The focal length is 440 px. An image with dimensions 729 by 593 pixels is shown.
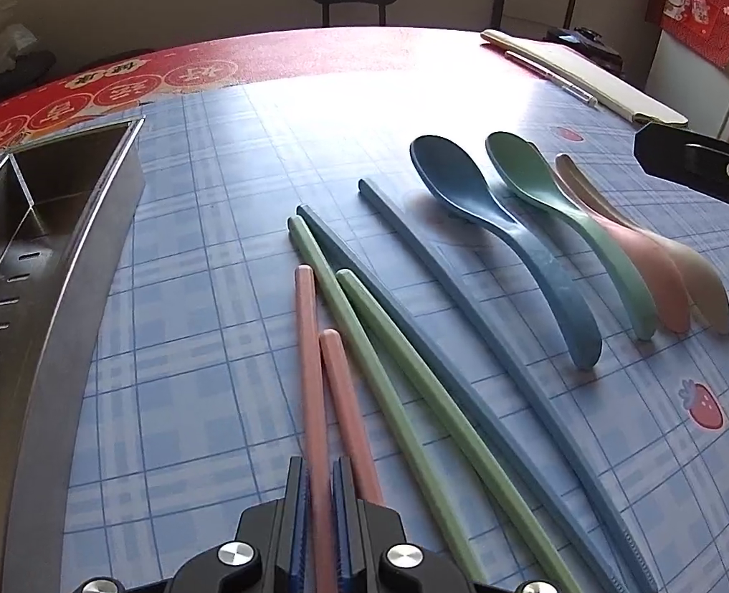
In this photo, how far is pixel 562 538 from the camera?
0.115 m

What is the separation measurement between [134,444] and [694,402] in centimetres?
22.9

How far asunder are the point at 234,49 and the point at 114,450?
1.485 ft

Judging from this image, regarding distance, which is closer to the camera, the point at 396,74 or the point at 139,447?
the point at 139,447

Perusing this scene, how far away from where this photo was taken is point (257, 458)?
0.127 metres

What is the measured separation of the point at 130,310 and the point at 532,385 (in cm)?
16.0

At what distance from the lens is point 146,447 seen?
0.125 metres

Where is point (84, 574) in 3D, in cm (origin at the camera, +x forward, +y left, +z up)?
(9.2, 8.3, -8.1)

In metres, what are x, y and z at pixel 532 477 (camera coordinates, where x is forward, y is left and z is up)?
(0.128, -0.056, -0.056)

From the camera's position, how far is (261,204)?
217 millimetres

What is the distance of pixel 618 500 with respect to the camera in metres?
0.124

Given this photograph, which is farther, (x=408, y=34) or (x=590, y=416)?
(x=408, y=34)

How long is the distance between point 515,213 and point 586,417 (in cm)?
12.2

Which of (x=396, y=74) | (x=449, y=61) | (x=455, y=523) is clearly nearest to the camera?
(x=455, y=523)

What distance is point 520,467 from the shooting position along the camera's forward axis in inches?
5.13

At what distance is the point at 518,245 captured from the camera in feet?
0.597

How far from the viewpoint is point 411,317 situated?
0.165 metres

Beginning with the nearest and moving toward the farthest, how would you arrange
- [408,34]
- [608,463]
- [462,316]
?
[608,463] → [462,316] → [408,34]

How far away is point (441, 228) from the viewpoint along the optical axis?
0.213m

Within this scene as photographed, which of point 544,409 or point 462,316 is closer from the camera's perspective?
point 544,409

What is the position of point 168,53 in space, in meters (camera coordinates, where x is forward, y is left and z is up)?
(0.434, 0.220, 0.301)

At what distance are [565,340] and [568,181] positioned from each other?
0.136 meters

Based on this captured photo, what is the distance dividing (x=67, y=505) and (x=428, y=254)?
0.561 ft
